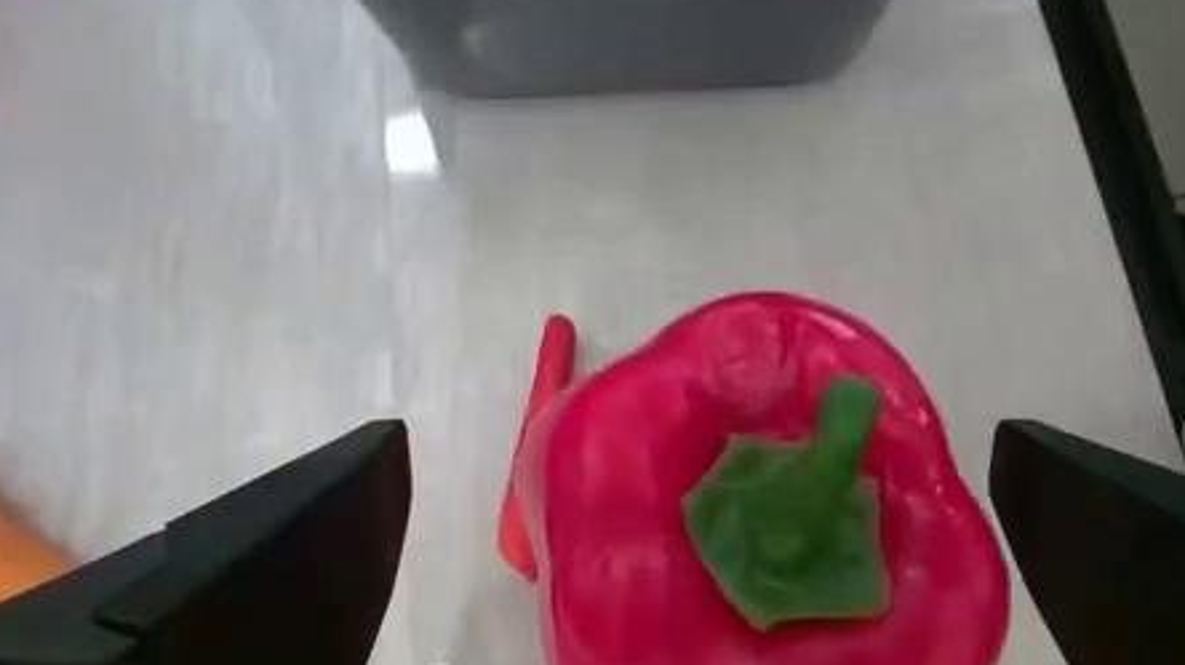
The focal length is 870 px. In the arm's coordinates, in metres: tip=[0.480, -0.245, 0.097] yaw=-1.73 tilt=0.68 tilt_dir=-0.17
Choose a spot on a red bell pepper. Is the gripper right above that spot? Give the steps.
Red bell pepper: at (772, 535)
Where the gripper would land: (699, 483)
Offset right in the image ≈ 0.009 m
Offset up in the image ≈ -0.008 m
Image right, in the arm's axes = (cos(yaw), sin(yaw)) = (cos(-1.73), sin(-1.73)) = (-0.159, -0.987)
Image up, in the arm's axes = (-sin(yaw), cos(yaw)) = (0.987, -0.159)
Move = offset right × image right + offset up × image up = 0.009 × (-0.159, -0.987) + (-0.008) × (0.987, -0.159) = (-0.009, -0.008) m
Goal = tip + move = (0.480, -0.245) + (-0.009, -0.008) = (0.471, -0.253) m
Distance to move = √((-0.009)² + (-0.008)²) = 0.012 m
Lined up (within 0.02 m)? 0.012 < 0.02, so yes
